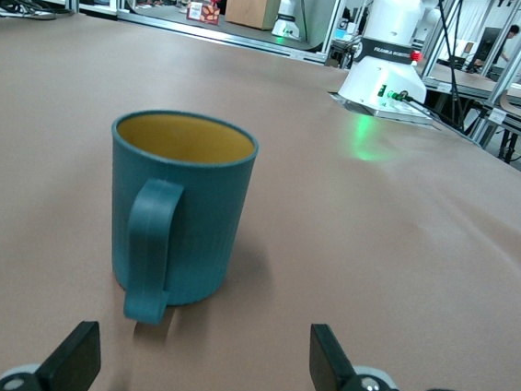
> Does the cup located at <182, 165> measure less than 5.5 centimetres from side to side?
no
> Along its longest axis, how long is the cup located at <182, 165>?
12.0 centimetres
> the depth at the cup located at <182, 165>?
16.6 centimetres
